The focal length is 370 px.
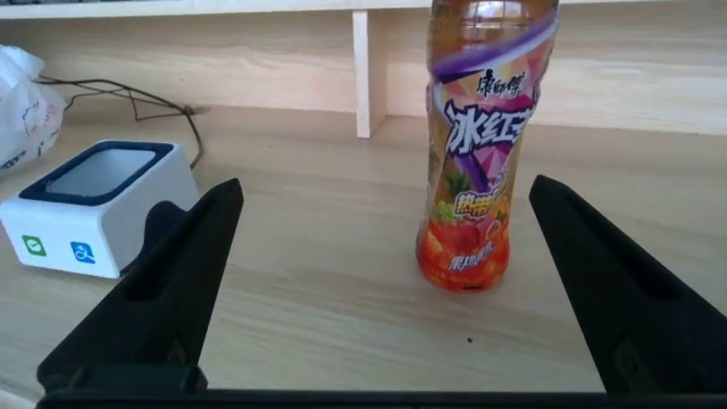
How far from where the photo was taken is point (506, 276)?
0.877 ft

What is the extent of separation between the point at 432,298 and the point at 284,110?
464 mm

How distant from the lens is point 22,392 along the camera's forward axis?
0.705 feet

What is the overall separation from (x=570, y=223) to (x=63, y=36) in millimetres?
922

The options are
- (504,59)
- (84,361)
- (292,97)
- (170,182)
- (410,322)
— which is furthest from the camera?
(292,97)

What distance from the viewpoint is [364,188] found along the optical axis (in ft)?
1.256

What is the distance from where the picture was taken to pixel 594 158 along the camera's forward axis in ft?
1.361

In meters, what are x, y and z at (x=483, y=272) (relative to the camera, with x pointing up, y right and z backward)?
(-0.044, 0.079, -0.239)

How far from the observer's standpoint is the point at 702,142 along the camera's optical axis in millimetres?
432

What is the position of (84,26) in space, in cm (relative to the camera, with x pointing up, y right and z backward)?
(32.7, -50.7, -67.2)

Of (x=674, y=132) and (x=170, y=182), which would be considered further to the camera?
(x=674, y=132)

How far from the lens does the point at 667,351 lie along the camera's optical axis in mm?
65

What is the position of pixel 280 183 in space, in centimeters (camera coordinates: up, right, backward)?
(2.3, -8.8, -40.5)

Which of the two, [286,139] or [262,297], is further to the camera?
[286,139]

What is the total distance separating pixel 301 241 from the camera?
314mm

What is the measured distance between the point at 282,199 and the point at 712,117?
529 mm

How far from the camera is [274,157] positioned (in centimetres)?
46.5

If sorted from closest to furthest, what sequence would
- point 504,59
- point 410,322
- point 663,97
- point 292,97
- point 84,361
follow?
point 84,361 < point 504,59 < point 410,322 < point 663,97 < point 292,97

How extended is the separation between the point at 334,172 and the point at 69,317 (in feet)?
0.864

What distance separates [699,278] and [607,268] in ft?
0.861

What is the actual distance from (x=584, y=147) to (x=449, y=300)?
31.2 centimetres

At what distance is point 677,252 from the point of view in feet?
0.934

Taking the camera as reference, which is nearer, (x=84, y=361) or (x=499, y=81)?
(x=84, y=361)
